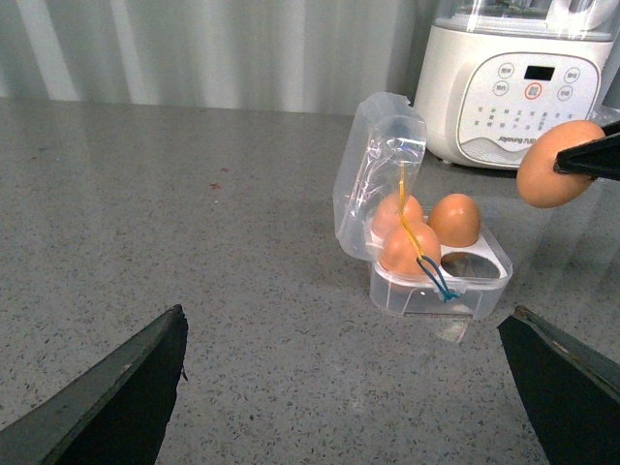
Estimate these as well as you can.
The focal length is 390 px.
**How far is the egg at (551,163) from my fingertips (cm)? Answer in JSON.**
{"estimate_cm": 20.3}

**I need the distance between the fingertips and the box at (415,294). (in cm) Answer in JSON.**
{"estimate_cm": 17.8}

